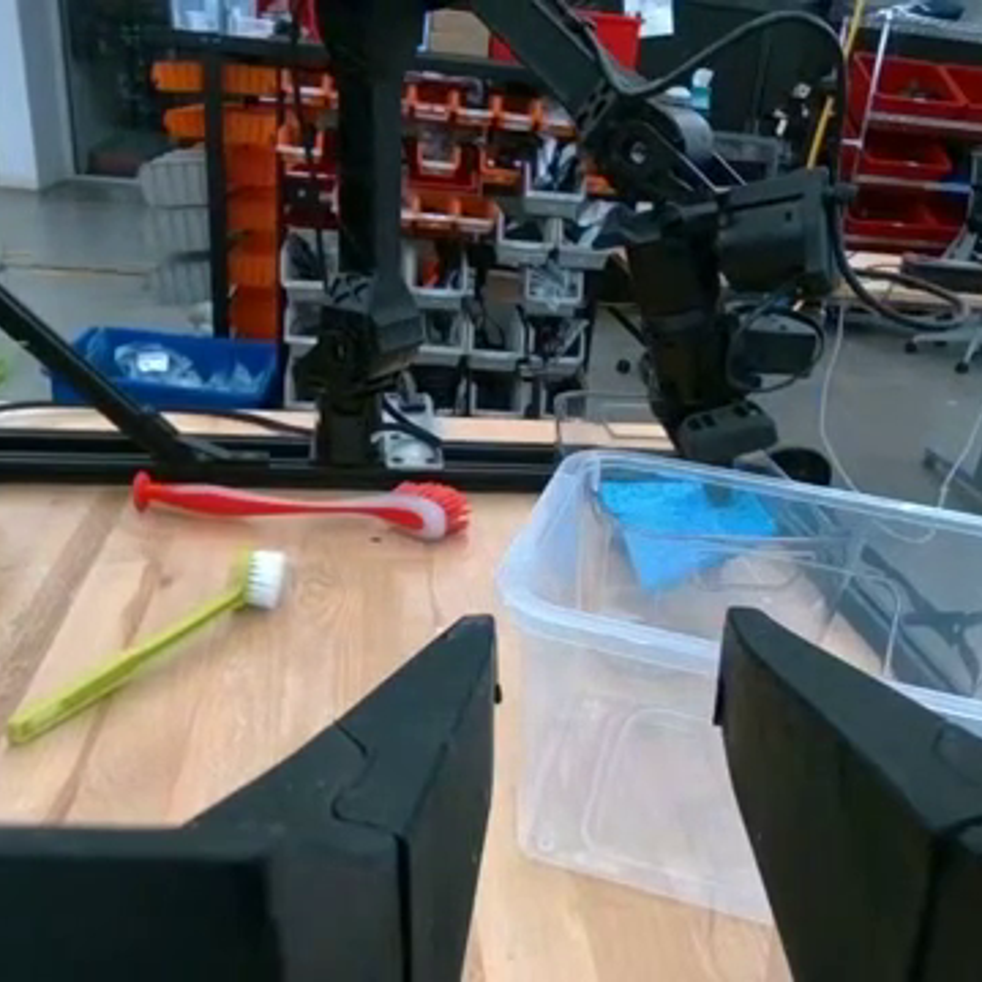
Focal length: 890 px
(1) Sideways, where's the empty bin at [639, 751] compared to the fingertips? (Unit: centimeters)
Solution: 4.1 cm right to line up with the empty bin at [639, 751].
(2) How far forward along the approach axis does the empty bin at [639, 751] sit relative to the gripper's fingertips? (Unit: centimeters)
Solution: Approximately 21.4 cm.
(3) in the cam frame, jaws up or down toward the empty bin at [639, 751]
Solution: Down, in the image.
